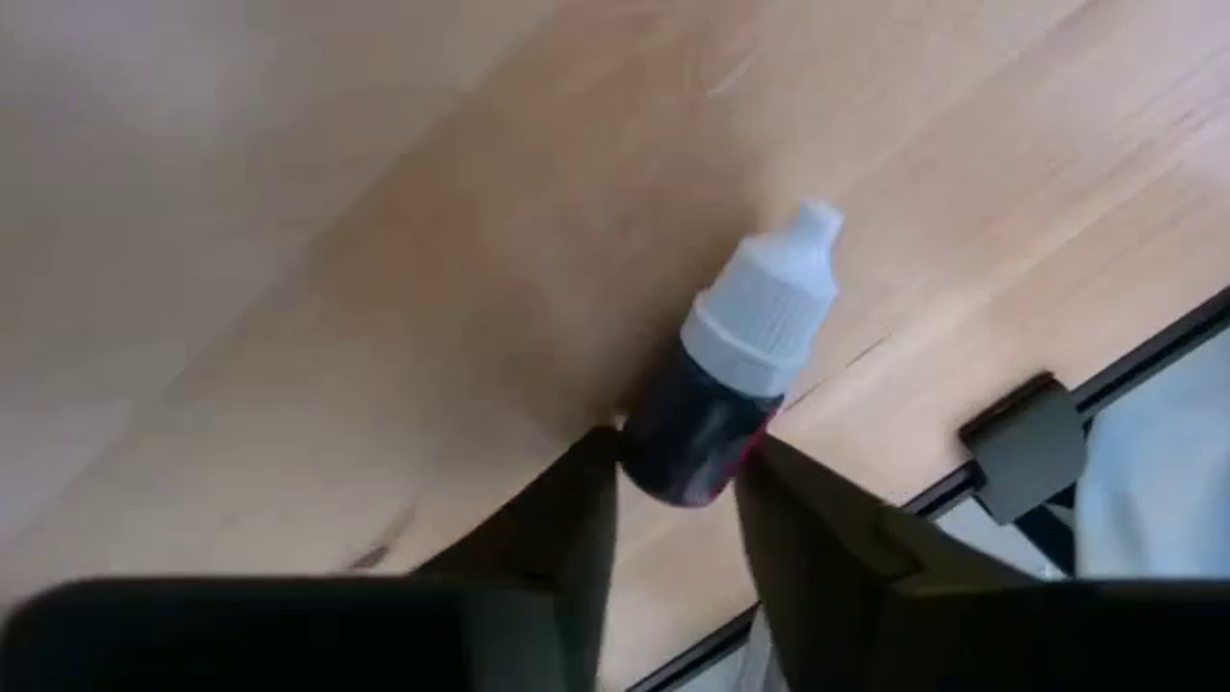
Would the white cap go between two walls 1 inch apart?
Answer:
yes
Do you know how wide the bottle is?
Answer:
roughly 0.6 inches
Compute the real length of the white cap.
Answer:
roughly 1.0 inches
